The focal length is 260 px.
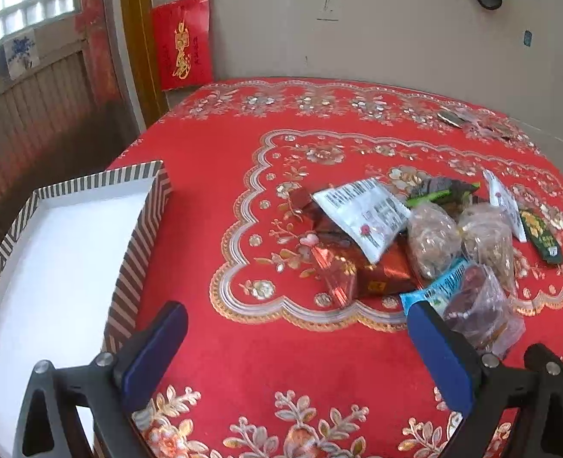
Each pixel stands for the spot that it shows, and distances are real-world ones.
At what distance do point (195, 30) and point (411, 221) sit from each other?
25.93 inches

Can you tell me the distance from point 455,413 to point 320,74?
679 millimetres

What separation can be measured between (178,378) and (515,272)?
301 millimetres

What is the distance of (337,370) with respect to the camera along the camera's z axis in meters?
0.145

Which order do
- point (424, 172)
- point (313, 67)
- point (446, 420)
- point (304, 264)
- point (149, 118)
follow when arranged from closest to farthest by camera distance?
point (446, 420), point (304, 264), point (424, 172), point (313, 67), point (149, 118)

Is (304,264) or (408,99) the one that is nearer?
(304,264)

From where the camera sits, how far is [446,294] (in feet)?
0.500

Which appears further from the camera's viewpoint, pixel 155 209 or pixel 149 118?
pixel 149 118

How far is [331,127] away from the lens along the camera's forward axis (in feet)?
1.193

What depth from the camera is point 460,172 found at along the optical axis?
28.8 centimetres

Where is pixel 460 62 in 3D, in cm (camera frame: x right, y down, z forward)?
(44.7, -42.4, 45.3)

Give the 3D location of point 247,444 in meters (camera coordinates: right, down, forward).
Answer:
(-0.022, 0.124, 0.114)

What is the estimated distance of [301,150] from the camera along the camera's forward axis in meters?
0.319

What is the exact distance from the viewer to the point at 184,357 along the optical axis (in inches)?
6.01

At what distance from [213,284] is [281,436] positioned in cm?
11.9

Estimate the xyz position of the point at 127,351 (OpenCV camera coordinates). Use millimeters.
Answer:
(-52, 41, 71)

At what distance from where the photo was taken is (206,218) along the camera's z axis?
241 mm

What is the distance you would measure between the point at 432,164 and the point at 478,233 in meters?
0.172

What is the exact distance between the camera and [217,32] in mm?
511

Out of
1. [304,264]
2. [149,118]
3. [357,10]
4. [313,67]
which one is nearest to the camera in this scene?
[304,264]

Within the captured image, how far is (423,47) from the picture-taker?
0.459 m
